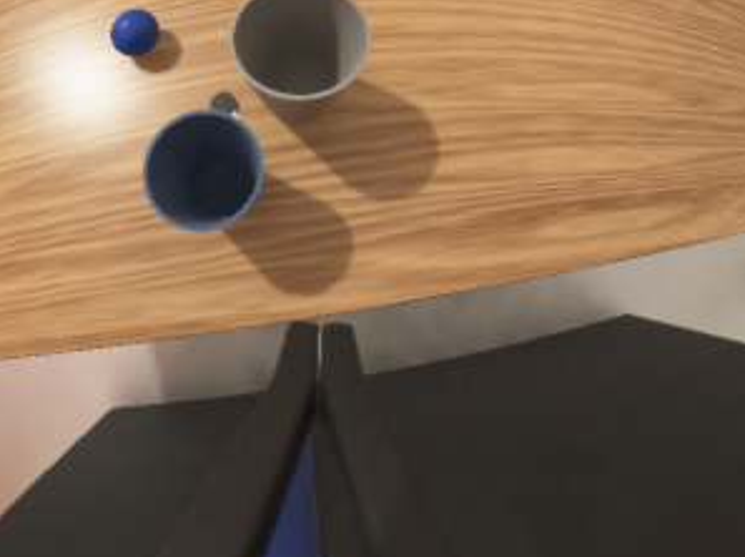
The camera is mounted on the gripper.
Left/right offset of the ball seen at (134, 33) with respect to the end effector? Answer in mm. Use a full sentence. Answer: The lateral shift required before the jaws line up with the ball seen at (134, 33) is 154 mm to the left.
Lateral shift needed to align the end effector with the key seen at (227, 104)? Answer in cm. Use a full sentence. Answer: The TCP must translate sideways to align with the key seen at (227, 104), by 8.2 cm to the left.
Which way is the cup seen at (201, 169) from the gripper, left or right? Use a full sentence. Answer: The cup seen at (201, 169) lies to the gripper's left.
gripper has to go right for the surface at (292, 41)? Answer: no
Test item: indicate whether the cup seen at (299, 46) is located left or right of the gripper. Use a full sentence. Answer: In this image, the cup seen at (299, 46) sits on the gripper's left.
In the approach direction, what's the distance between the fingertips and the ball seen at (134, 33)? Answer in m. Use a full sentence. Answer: The forward offset of the ball seen at (134, 33) from the gripper's fingertips along the gripper's pointing direction is 0.240 m.
